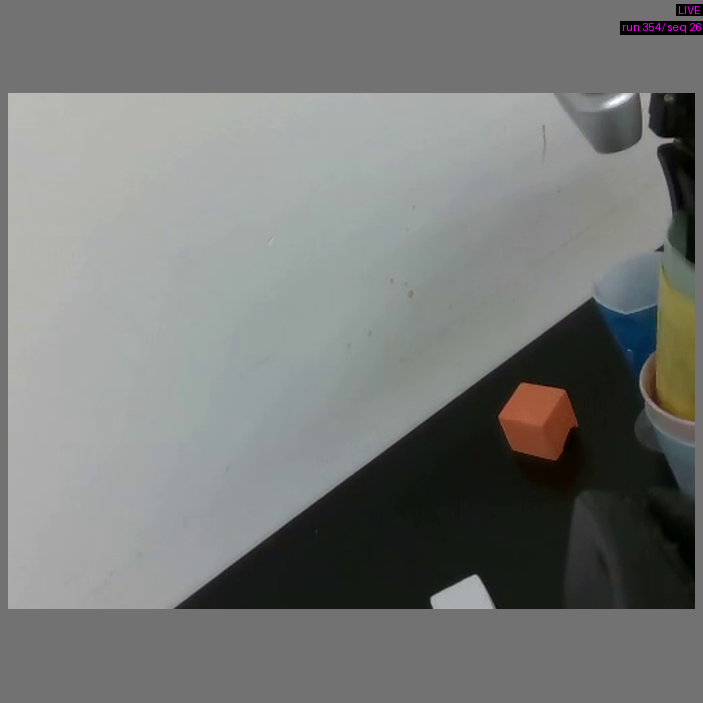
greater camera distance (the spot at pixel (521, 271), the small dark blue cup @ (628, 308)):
The spot at pixel (521, 271)
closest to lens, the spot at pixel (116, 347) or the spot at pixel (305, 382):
The spot at pixel (116, 347)
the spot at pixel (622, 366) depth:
66 cm
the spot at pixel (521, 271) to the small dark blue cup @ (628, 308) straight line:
17 cm
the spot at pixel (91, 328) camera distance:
53 cm
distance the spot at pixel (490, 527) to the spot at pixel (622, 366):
18 cm
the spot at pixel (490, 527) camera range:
59 cm
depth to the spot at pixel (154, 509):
61 cm
